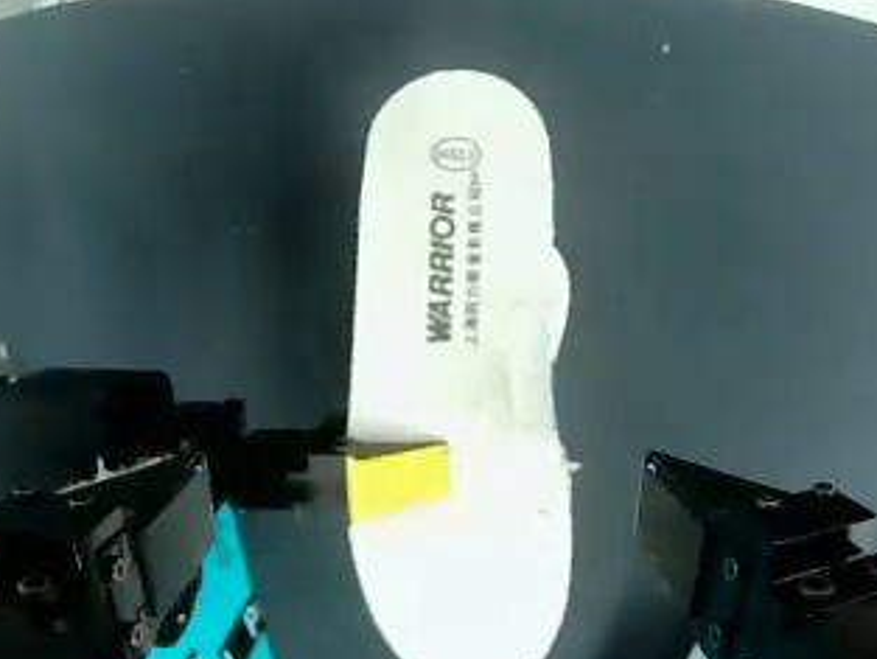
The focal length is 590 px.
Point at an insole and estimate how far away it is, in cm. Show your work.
Location: (460, 273)
Opposite edges: (351, 382), (553, 382)
Span in pixels = 553 - 351 = 202 px
Actual span ~ 7.0 cm
Distance from the camera = focal length * actual span / span in pixels = 590 * 7.0 / 202 = 20.4 cm
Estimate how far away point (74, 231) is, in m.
0.42
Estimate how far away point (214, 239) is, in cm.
38.4
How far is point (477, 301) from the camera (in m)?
0.20
